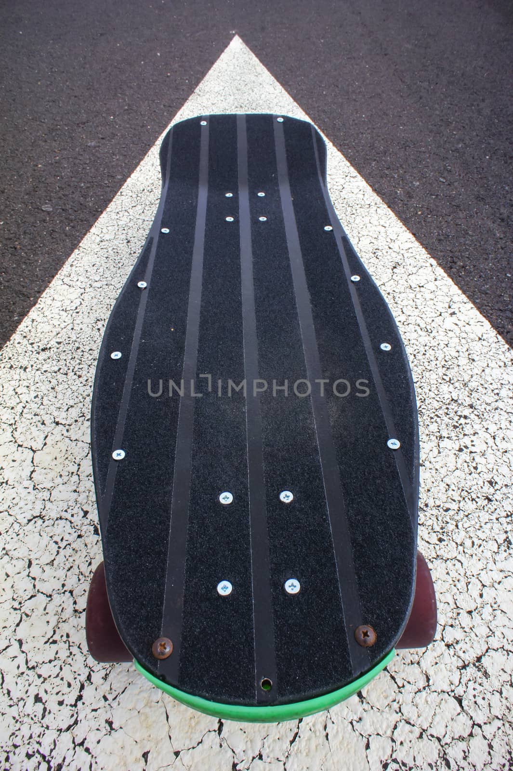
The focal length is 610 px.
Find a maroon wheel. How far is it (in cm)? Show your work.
Pixel: (102, 624)
Edges: (100, 562), (110, 662)
Size in the image = √((110 - 100)² + (662 - 562)²) = 100 px
Actual size ≈ 7.3 cm
Distance = focal length · actual size / size in the image = 610 · 7.3 / 100 = 44.5 cm
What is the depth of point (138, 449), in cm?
48.6
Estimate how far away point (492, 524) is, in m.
0.553
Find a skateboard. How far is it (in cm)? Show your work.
Pixel: (252, 443)
Edges: (243, 119), (266, 720)
Size in the image = √((266 - 243)² + (720 - 119)²) = 601 px
Actual size ≈ 48.2 cm
Distance = focal length · actual size / size in the image = 610 · 48.2 / 601 = 48.9 cm
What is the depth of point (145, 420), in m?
0.504
